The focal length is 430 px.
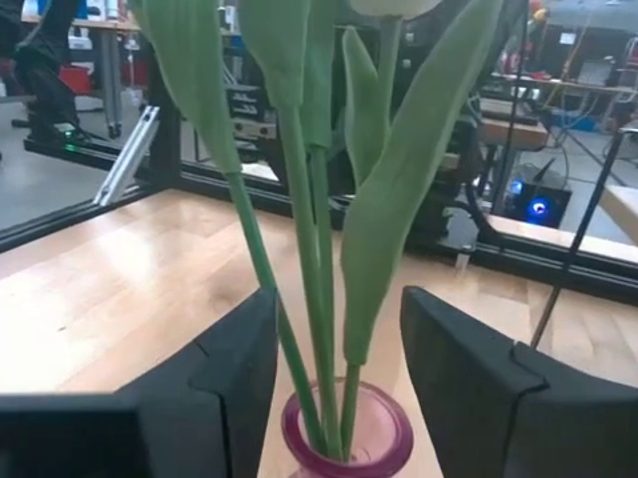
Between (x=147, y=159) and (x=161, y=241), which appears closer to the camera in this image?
(x=161, y=241)

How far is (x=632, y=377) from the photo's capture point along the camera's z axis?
0.337m

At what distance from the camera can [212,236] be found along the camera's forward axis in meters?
0.479

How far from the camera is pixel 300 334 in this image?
33.6 cm

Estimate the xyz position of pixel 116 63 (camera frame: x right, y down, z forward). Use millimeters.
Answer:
(-1654, -1435, 3447)

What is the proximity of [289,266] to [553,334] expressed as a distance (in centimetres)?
24.4

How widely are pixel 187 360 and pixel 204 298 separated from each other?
1.015 feet

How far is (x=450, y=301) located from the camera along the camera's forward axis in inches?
16.12

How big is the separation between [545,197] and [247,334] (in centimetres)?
266.2

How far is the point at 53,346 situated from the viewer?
29.2 cm

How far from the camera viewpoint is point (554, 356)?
35.2cm

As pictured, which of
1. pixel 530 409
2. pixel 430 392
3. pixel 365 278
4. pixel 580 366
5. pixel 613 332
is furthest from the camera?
pixel 613 332

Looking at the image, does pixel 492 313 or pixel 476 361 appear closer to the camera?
pixel 476 361

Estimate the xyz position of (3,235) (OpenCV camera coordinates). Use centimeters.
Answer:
(-31.8, -0.4, 42.1)

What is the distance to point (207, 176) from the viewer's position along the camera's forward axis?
608 millimetres

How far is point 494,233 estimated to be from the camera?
496mm

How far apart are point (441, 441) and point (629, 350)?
373 mm

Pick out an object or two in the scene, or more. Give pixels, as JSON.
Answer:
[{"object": "flowers", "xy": [317, 199]}]
